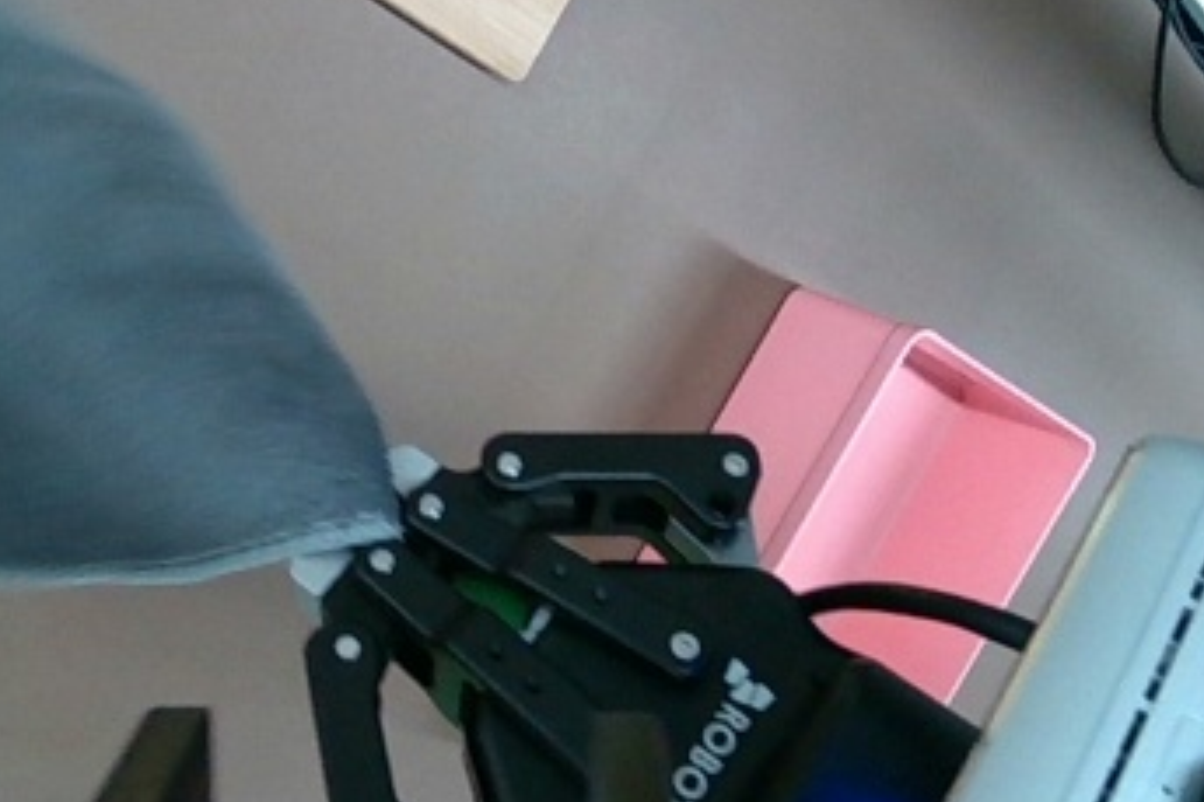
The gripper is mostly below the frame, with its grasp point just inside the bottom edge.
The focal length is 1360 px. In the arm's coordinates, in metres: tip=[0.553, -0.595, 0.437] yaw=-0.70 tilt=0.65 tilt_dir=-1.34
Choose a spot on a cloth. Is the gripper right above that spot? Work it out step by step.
Cloth: pixel (22, 327)
Going straight down, the gripper lands at: (75, 335)
Error right in the image ≈ -0.007 m
Error up in the image ≈ -0.003 m
Image right, in the arm's axes = (cos(yaw), sin(yaw)) = (cos(-0.70), sin(-0.70)) = (0.765, -0.644)
Image up, in the arm's axes = (-sin(yaw), cos(yaw)) = (0.644, 0.765)
Move = error right × image right + error up × image up = -0.007 × (0.765, -0.644) + (-0.003) × (0.644, 0.765) = (-0.007, 0.002) m
Goal = tip + move = (0.553, -0.595) + (-0.007, 0.002) = (0.546, -0.593) m
Length of the move = √((-0.007)² + 0.002²) = 0.007 m
Lined up (within 0.02 m)? 0.007 < 0.02, so yes
